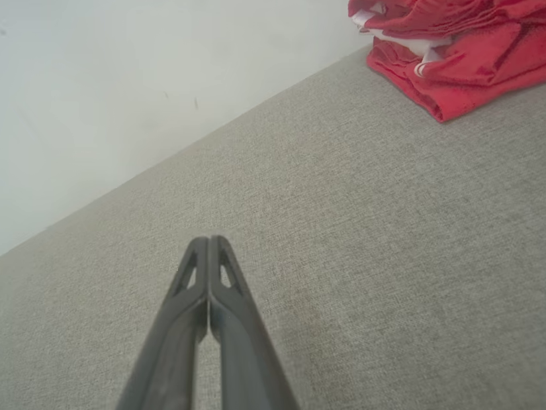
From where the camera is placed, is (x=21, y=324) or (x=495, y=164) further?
(x=21, y=324)

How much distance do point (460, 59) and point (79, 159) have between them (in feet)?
1.97

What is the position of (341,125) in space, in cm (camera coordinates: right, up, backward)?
(5.2, 6.1, -27.0)

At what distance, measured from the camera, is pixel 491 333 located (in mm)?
132

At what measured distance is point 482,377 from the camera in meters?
0.12

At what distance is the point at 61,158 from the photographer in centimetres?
57.1

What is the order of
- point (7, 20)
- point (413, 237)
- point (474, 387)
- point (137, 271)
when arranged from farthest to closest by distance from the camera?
point (7, 20)
point (137, 271)
point (413, 237)
point (474, 387)

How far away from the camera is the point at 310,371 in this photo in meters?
0.14

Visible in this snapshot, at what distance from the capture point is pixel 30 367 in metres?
0.22

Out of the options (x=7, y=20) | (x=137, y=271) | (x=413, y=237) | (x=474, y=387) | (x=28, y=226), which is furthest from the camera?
(x=28, y=226)

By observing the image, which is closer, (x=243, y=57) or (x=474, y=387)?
(x=474, y=387)

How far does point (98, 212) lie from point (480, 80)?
388 millimetres

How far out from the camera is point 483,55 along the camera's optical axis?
20.4 cm

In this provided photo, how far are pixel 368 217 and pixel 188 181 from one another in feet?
0.63

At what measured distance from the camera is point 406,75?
0.28 metres

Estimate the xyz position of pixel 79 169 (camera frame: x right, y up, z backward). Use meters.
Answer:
(-0.376, 0.071, -0.589)

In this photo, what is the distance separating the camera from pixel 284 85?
1.841 feet

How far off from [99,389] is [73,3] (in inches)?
20.66

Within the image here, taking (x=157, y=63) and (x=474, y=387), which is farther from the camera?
(x=157, y=63)

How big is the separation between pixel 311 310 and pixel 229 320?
3.96 inches

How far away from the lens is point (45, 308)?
26.7 centimetres

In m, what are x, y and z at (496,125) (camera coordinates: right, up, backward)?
(0.123, 0.043, -0.203)

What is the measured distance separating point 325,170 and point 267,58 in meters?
0.37
